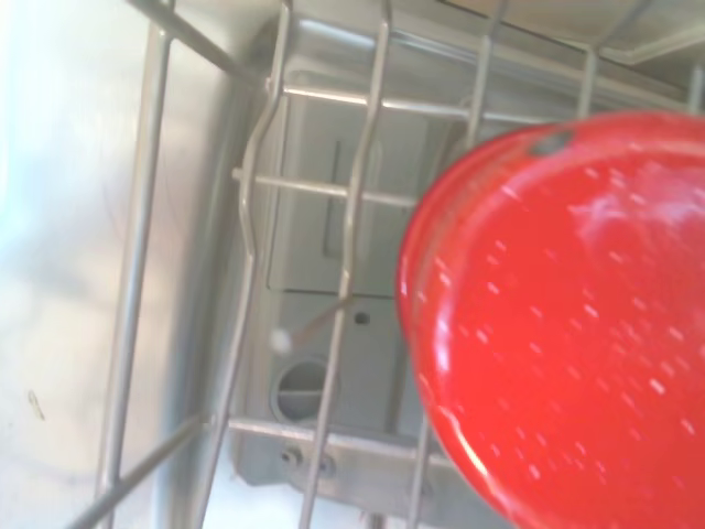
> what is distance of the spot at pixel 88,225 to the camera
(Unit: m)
The z-distance from the camera to the spot at pixel 88,225 is 0.289 meters.
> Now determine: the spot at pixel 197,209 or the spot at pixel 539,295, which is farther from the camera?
When the spot at pixel 197,209 and the spot at pixel 539,295 are compared by camera distance, the farther is the spot at pixel 197,209.
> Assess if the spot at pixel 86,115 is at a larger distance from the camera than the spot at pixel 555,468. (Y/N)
Y
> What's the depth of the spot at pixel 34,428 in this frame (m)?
The estimated depth of the spot at pixel 34,428 from the camera is 0.294 meters.
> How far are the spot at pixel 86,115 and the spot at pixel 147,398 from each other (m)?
Measured in 3D, the distance from the spot at pixel 86,115 to the spot at pixel 147,398 is 0.129 meters.
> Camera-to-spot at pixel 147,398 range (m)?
From the lens, the spot at pixel 147,398 is about 0.307 meters away.
